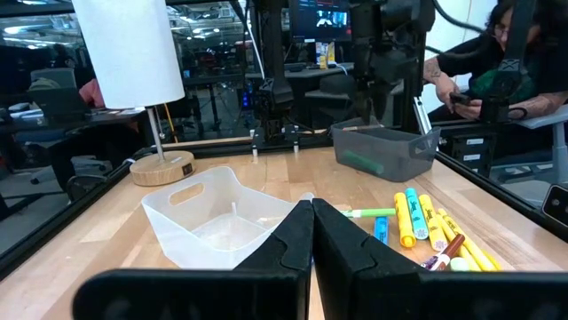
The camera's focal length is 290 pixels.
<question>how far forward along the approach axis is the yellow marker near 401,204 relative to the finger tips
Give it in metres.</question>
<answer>about 0.29m</answer>
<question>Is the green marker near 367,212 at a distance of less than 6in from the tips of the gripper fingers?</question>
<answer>nope</answer>
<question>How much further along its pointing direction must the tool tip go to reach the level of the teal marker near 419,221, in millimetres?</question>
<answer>about 245mm</answer>
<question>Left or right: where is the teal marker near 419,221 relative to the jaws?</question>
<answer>right</answer>
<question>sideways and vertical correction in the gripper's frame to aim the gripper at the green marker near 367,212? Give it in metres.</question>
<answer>right: 0.11m; down: 0.15m</answer>
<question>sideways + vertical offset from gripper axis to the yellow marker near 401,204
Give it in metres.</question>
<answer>right: 0.16m; down: 0.15m</answer>
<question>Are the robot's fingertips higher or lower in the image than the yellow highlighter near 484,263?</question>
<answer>higher</answer>
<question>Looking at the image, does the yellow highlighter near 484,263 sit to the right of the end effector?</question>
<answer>yep</answer>
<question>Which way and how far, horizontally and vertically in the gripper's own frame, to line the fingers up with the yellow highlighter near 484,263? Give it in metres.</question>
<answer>right: 0.21m; down: 0.16m</answer>
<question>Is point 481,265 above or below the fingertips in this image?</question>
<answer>below</answer>
